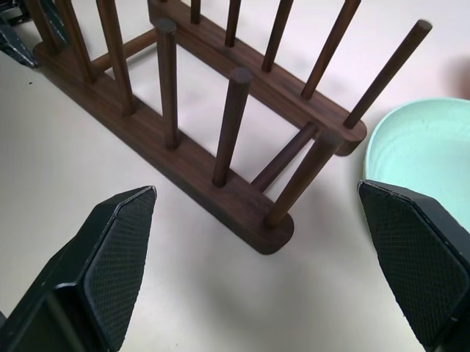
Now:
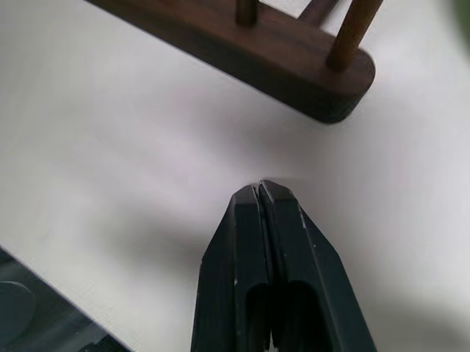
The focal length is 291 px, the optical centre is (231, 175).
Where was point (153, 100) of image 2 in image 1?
[155, 216]
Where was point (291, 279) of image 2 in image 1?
on the gripper
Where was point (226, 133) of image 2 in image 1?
[201, 248]
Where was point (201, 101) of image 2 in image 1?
[188, 223]
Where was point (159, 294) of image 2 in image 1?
out of view
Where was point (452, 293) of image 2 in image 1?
out of view
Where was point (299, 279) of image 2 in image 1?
on the gripper
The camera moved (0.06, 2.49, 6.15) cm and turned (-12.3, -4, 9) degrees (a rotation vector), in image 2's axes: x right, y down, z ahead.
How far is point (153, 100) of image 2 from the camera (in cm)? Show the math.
Same point in image 1: (155, 216)
Lens distortion: small
With the camera's turn undone = (155, 216) rotated by (12.3, 4, -9) degrees = (179, 163)
Parallax in y = 163 - 100 = 63 px
Pixels from centre = 163 - 175 = -12 px
Depth = (focal length · move down - pixels from centre · move ahead) / parallax = (291 · 2.49 - (-12) · 6.15) / 63 = (724.59 - (-73.8)) / 63 = 798.39 / 63 = 12.7 cm
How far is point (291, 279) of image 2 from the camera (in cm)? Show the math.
Same point in image 1: it moves with the camera, so can't triangulate
Depth ≈ 5.7 cm
